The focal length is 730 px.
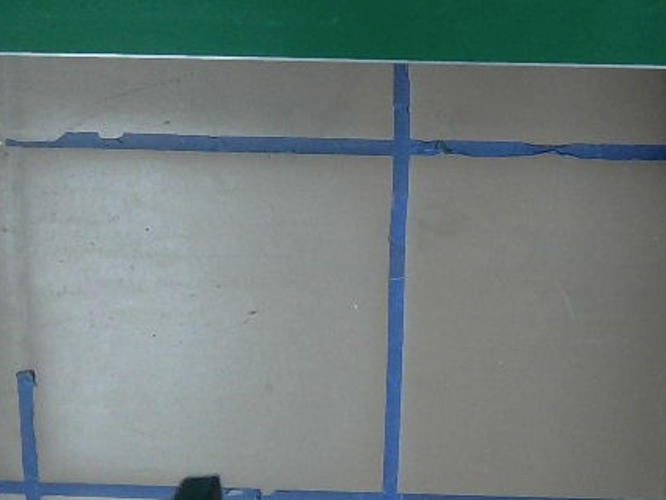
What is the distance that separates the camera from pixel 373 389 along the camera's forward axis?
0.493 meters

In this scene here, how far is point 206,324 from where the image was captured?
1.620 feet

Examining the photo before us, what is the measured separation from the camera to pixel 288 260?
1.573ft

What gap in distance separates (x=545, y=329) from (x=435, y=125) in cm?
15.3

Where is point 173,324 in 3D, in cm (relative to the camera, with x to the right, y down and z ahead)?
(-10.6, 4.9, 49.6)

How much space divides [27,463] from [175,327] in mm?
146

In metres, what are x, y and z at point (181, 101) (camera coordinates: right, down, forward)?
(-0.095, -0.094, 0.464)

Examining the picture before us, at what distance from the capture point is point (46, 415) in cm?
51.8

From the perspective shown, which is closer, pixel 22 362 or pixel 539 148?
pixel 539 148

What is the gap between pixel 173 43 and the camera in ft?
1.263

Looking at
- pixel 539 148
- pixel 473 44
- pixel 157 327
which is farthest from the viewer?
pixel 157 327

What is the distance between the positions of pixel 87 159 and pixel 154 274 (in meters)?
0.085

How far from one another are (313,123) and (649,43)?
20.3 centimetres

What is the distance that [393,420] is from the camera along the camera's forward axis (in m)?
0.496

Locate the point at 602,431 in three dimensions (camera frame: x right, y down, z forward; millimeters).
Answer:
(183, 123, 485)

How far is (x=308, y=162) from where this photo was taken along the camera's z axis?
46.5cm

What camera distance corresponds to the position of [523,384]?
0.483 meters

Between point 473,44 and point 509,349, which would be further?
point 509,349

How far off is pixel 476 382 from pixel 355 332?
0.289 ft

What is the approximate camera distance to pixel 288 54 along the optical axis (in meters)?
0.379

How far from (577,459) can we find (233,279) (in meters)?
0.263

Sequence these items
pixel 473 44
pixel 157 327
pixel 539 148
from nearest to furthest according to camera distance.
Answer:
pixel 473 44 < pixel 539 148 < pixel 157 327

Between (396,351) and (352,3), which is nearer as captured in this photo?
(352,3)
